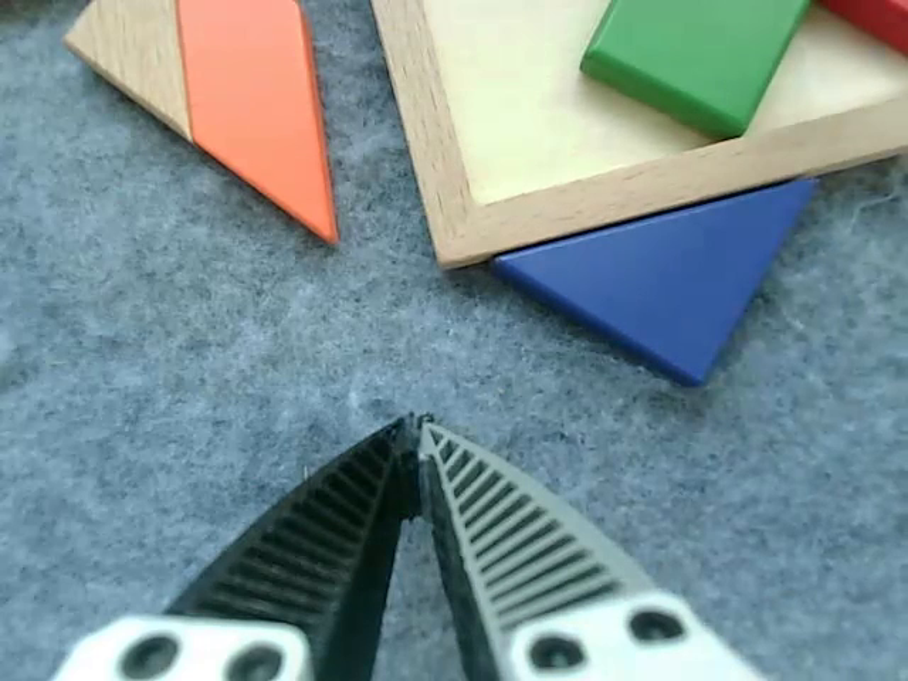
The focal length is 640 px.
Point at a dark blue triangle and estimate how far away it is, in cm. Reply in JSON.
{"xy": [667, 283], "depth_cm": 12.3}
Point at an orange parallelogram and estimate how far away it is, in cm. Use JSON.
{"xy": [247, 50], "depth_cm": 12.8}
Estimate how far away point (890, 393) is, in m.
0.130
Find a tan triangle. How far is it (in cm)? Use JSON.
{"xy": [128, 39], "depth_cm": 12.9}
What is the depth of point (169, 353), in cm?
13.4
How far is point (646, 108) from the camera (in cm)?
13.2
